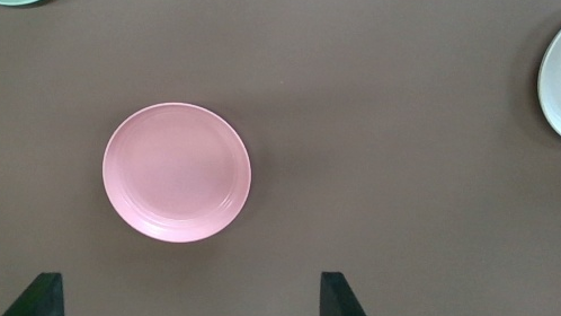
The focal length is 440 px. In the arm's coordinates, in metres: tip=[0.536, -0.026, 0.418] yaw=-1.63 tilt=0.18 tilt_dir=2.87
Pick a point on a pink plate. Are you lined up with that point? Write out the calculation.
Pink plate: pixel (178, 170)
Spot straight below the gripper: (224, 78)
Error right in the picture ≈ -0.067 m
Error up in the picture ≈ -0.128 m
Picture right, in the arm's axes = (cos(yaw), sin(yaw)) = (cos(-1.63), sin(-1.63)) = (-0.059, -0.998)
Picture up, in the arm's axes = (-sin(yaw), cos(yaw)) = (0.998, -0.059)
Move = error right × picture right + error up × picture up = -0.067 × (-0.059, -0.998) + (-0.128) × (0.998, -0.059) = (-0.124, 0.074) m
New position = tip + move = (0.536, -0.026) + (-0.124, 0.074) = (0.412, 0.048) m
Distance to move = √((-0.124)² + 0.074²) = 0.144 m
Lined up (within 0.02 m)? 0.144 ≥ 0.02, so no
